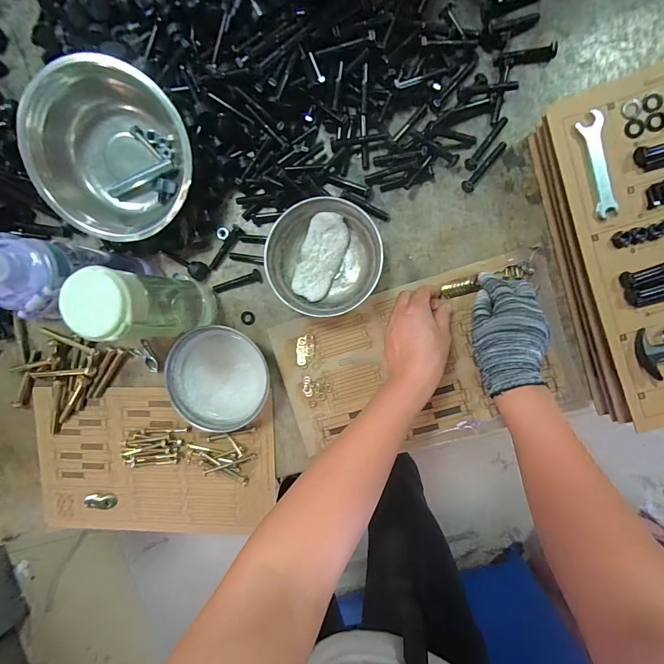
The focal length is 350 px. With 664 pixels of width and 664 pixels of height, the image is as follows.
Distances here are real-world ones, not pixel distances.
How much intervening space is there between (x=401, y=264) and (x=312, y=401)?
234 millimetres

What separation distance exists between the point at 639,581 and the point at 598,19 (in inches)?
24.34

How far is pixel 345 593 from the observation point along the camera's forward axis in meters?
0.672

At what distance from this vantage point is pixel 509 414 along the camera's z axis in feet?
1.234

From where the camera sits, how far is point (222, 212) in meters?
0.522

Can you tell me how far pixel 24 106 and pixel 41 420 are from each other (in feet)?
1.454

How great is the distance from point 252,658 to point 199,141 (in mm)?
562

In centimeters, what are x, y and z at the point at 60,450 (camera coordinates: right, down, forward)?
(-44.0, 19.3, 57.0)

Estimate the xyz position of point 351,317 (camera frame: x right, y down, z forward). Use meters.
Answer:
(0.028, -0.020, 0.506)

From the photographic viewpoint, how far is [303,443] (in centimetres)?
53.0

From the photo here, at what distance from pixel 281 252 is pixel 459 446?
1120 mm

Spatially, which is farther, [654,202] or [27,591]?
[27,591]

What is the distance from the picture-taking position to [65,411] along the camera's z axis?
0.557m

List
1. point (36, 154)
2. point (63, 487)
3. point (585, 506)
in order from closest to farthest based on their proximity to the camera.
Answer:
1. point (585, 506)
2. point (36, 154)
3. point (63, 487)

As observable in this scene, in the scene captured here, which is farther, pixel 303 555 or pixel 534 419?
pixel 534 419

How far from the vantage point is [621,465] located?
4.024 feet

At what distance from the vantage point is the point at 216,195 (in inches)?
19.82

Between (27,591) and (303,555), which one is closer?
(303,555)

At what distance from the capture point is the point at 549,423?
0.348m

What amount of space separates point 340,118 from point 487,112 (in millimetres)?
192

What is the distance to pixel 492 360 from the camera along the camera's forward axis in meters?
0.395

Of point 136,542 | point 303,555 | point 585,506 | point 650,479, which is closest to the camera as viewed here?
point 303,555

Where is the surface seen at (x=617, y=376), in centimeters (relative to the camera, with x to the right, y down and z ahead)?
(33.0, 5.2, 40.6)
